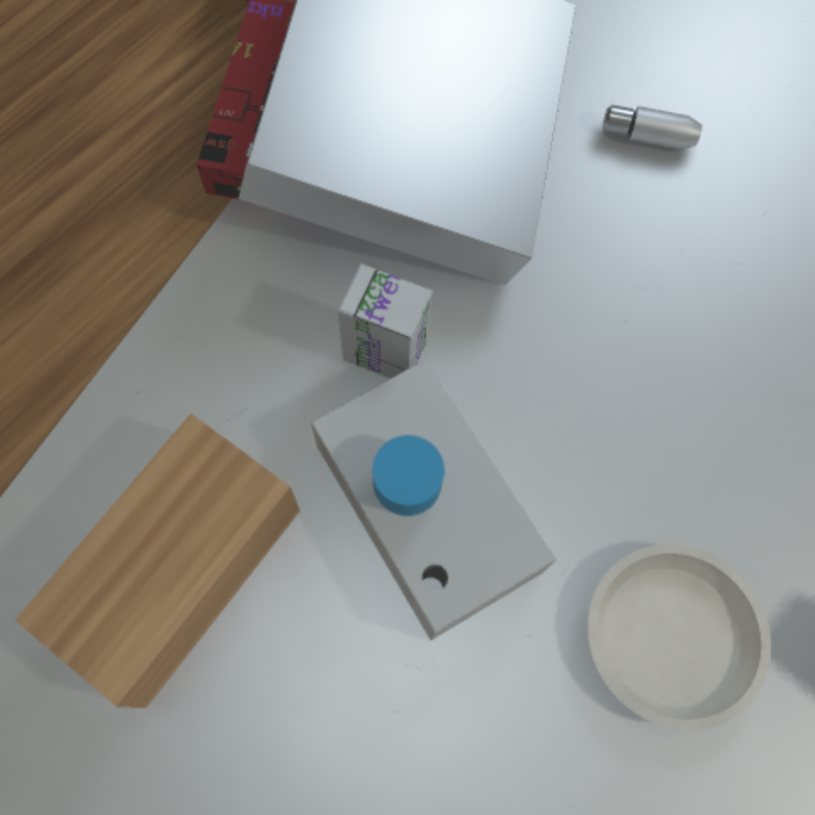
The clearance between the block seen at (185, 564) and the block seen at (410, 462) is 2.0 centimetres.
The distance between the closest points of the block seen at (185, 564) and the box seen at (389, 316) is 6.6 centimetres.
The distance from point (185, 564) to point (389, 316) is 12.3 centimetres.
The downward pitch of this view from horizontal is 71°.
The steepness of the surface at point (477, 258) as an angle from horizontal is 90°.
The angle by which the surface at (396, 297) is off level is 0°.
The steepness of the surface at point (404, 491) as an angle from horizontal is 0°.
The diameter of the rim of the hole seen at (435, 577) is 1.0 centimetres.
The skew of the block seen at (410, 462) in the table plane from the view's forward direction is 35°.
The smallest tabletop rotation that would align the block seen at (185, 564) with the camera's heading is 32°.
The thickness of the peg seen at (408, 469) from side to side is 2.7 centimetres.
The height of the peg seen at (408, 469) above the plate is 1.9 centimetres.
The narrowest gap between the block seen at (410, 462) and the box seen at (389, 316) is 0.4 centimetres.
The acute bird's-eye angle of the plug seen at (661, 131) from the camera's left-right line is 13°.
